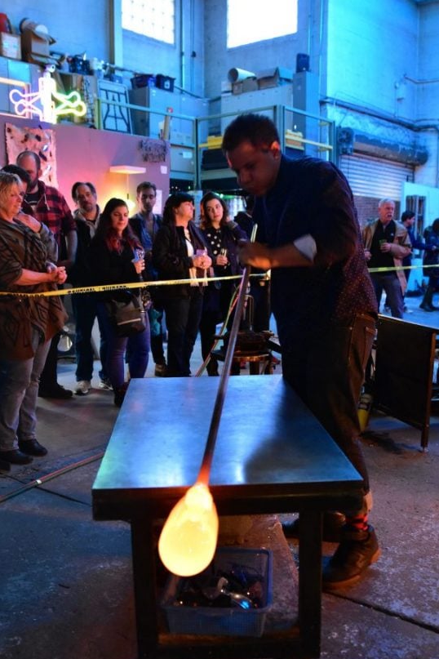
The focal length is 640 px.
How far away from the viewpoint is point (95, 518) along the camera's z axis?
1844 mm

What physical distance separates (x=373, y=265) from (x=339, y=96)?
33.8 ft

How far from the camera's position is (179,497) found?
1.81 m

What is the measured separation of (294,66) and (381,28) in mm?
3214

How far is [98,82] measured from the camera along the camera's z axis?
14.3 metres

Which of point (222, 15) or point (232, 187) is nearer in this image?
point (232, 187)

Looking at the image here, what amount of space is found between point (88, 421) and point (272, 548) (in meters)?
2.87

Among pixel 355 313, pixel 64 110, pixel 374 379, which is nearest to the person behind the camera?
pixel 355 313

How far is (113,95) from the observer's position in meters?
14.9

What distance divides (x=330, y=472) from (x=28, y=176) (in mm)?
4698

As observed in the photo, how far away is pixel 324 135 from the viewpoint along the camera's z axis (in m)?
16.2

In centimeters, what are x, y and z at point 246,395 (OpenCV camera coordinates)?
(12, 29, 285)

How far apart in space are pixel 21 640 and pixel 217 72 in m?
18.4

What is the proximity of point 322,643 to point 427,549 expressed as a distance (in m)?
0.96

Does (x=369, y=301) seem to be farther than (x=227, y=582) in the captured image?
Yes

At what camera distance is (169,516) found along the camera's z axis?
1.81 m

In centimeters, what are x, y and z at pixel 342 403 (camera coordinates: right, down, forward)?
(54, 33, 281)

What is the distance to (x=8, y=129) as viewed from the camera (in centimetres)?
772

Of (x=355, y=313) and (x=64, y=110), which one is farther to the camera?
(x=64, y=110)

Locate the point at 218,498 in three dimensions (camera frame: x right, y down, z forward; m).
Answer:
(0.00, 0.49, 1.83)

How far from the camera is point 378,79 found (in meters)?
18.4

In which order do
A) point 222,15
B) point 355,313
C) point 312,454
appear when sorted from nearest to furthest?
point 312,454 < point 355,313 < point 222,15

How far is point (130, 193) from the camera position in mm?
9725
